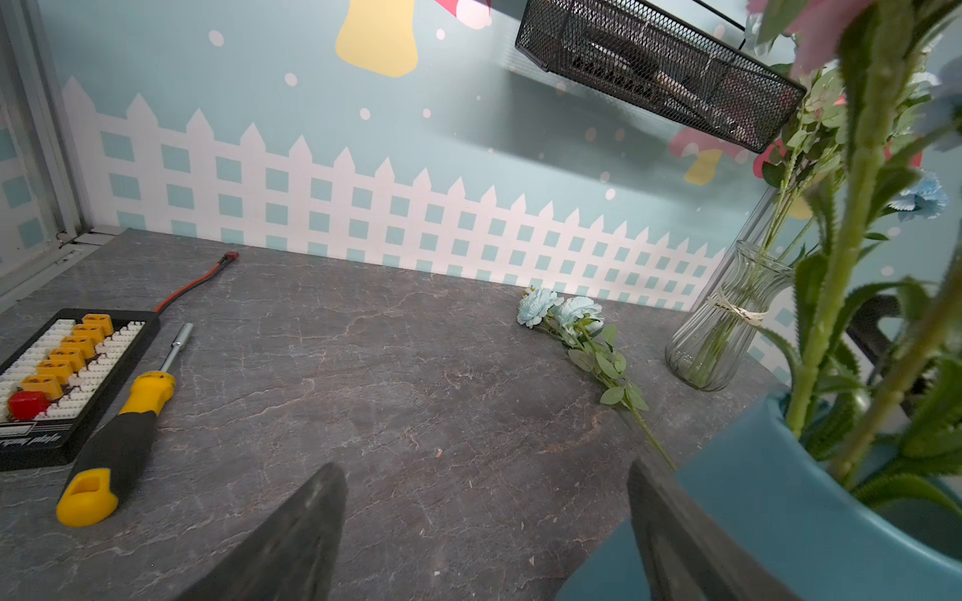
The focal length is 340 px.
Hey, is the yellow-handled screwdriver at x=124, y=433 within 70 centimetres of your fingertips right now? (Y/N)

Y.

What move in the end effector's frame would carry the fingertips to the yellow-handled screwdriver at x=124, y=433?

24.7 centimetres to the left, 9.7 centimetres down and 10.2 centimetres forward.

